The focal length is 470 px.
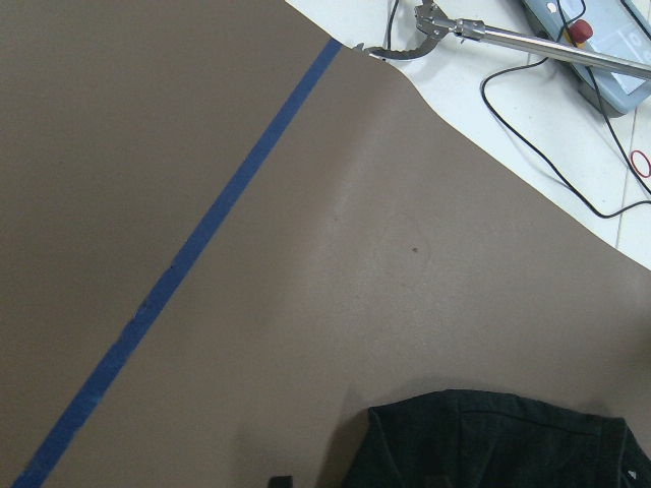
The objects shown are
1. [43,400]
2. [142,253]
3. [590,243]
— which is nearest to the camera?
[43,400]

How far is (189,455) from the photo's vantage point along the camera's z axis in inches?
8.88

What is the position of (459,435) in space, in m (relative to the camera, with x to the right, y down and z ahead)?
(0.080, 0.113, 0.283)

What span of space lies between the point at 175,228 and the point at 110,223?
0.106ft

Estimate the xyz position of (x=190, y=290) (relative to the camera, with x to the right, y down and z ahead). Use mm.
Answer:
(-72, 23, 250)

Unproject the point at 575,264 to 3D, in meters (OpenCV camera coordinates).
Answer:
(0.198, 0.014, 0.376)

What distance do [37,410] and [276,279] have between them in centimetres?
12.9

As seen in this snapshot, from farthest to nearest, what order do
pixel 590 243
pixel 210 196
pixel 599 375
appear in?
pixel 590 243 → pixel 599 375 → pixel 210 196

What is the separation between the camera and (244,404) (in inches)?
9.57

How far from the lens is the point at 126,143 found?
263mm

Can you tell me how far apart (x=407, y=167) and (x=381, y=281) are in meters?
0.091

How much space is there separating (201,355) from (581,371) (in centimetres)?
27.1

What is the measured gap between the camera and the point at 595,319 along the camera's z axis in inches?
14.40

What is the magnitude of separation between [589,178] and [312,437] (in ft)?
1.695

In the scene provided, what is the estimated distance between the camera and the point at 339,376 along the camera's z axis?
269mm

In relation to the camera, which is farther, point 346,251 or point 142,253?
point 346,251

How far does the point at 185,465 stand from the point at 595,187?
576 millimetres

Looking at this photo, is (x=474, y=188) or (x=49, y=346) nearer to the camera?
(x=49, y=346)

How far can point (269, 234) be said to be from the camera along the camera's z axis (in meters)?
0.279

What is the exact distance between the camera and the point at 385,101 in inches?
13.77

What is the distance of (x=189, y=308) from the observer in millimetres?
247

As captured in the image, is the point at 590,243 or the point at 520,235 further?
the point at 590,243

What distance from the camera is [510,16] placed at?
0.636m
